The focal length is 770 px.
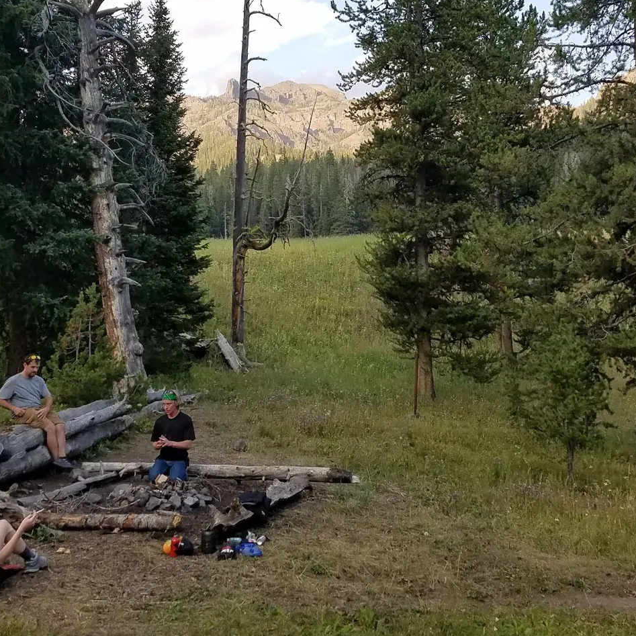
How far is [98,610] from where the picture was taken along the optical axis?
24.4ft

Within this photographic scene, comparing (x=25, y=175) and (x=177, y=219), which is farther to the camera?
(x=177, y=219)

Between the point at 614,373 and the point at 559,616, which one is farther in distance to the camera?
the point at 614,373

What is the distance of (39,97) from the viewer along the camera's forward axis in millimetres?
19530

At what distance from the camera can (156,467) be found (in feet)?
37.5

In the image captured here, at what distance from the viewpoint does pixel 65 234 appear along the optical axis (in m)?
18.2

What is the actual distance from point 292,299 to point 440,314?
67.0 feet

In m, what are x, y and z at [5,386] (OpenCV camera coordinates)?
(-5.02, 1.06, 12.63)

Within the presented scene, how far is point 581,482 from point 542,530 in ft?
10.2

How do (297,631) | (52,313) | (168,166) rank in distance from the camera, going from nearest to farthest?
(297,631), (52,313), (168,166)

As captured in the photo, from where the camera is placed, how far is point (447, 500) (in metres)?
11.7

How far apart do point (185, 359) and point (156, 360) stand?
1179mm

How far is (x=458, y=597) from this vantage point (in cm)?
809

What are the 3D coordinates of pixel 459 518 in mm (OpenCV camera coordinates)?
(1915, 2676, 10811)

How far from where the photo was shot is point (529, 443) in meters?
15.8

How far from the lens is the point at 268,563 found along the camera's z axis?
8877 millimetres

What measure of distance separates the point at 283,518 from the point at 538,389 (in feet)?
17.8

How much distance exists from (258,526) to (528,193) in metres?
15.4

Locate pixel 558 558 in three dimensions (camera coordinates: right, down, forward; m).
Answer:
(2.82, 2.78, 9.40)

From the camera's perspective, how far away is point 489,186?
1983cm

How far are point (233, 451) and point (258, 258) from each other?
3958 cm

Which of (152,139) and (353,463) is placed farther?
(152,139)

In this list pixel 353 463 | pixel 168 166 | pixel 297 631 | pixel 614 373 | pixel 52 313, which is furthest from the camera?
pixel 614 373
